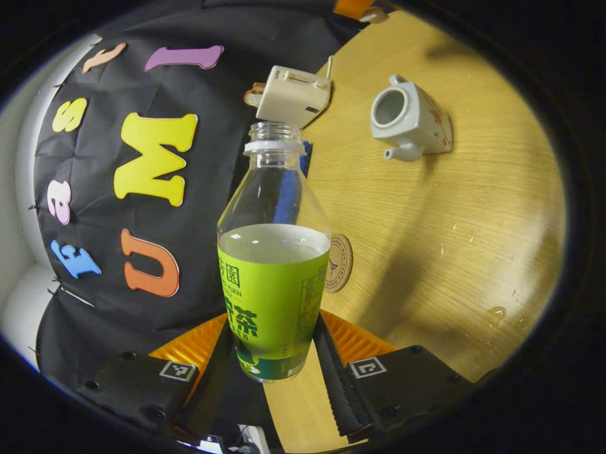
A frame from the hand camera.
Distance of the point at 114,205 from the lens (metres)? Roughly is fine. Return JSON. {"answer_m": 0.44}
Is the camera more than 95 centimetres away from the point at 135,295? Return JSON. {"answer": false}
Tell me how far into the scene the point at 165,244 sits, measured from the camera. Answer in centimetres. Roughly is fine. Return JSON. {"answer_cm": 53}
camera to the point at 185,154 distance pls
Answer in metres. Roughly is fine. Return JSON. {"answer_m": 0.46}
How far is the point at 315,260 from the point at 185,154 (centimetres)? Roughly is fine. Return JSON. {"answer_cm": 57}
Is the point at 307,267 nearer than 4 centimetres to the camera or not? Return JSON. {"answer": false}
